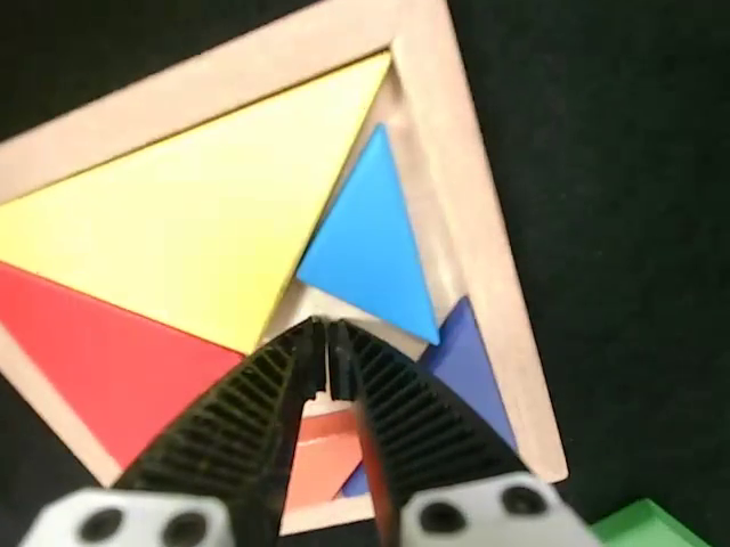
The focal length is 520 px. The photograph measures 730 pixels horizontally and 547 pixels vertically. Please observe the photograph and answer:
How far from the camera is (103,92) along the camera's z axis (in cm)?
10.5

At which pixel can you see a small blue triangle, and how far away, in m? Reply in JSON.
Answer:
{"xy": [371, 246], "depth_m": 0.112}

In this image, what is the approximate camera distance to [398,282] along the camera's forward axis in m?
0.12

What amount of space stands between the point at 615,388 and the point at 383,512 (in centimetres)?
8.0

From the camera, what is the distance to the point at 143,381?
131 mm

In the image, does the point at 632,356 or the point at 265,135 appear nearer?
the point at 265,135

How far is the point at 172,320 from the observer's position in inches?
4.87

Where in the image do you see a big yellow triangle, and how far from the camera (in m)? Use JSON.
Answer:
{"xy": [195, 235], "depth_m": 0.113}

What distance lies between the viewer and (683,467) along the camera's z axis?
0.14 meters

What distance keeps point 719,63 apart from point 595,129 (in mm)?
24

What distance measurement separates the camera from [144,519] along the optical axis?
6.8 cm

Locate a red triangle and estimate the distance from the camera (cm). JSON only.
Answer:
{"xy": [104, 353], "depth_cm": 12.8}

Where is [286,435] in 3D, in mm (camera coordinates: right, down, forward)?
(-13, 32, 96)

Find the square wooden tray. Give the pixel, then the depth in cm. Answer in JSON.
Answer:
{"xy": [460, 148], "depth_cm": 10.3}

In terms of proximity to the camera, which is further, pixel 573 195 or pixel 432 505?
pixel 573 195

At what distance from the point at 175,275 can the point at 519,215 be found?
0.08 metres

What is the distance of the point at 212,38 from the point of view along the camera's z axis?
0.10 meters

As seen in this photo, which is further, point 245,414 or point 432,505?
point 245,414

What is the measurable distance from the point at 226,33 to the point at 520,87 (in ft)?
0.19

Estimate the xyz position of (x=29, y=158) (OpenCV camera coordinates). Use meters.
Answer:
(-0.067, -0.022, 0.106)

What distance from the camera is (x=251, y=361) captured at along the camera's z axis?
10.7 centimetres
